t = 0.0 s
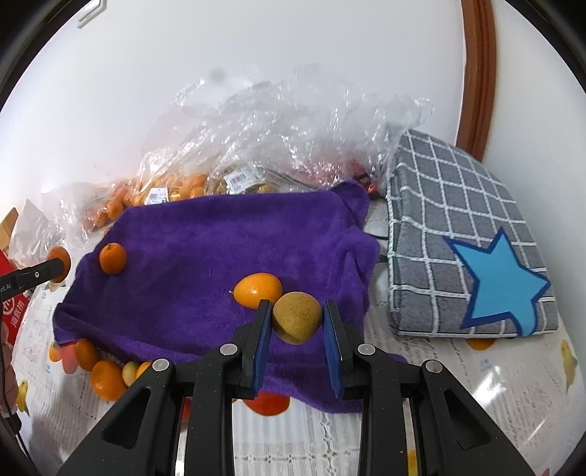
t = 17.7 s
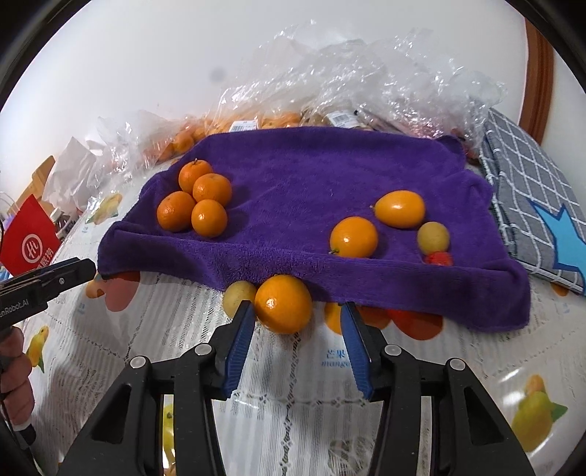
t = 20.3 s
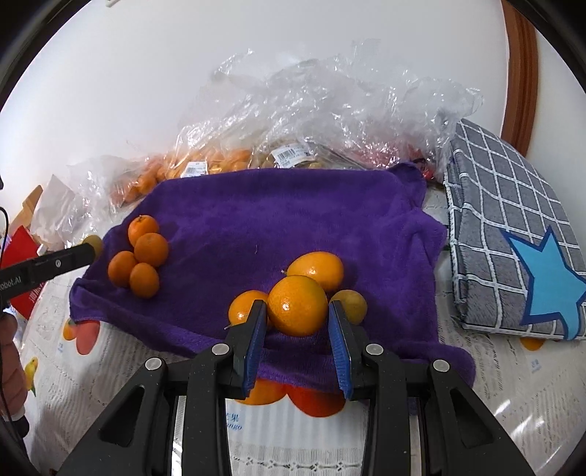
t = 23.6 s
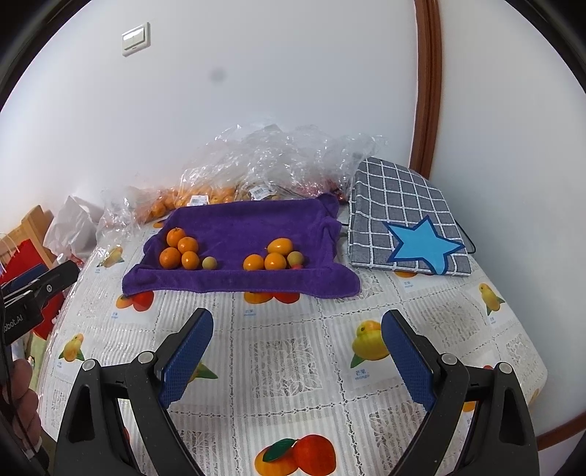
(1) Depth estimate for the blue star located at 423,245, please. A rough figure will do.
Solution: Roughly 366 millimeters from the viewpoint.
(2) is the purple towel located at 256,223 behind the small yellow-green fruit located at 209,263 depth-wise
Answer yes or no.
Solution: yes
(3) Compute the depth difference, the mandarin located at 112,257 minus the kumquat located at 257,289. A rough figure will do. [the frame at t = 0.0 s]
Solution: 35 millimeters more distance.
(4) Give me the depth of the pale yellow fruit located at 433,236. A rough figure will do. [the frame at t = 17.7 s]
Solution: The camera is 141 millimeters from the pale yellow fruit located at 433,236.
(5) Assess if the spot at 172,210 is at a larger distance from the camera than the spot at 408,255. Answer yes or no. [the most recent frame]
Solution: yes
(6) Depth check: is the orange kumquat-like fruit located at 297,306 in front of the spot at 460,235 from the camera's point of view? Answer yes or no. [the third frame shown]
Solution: yes
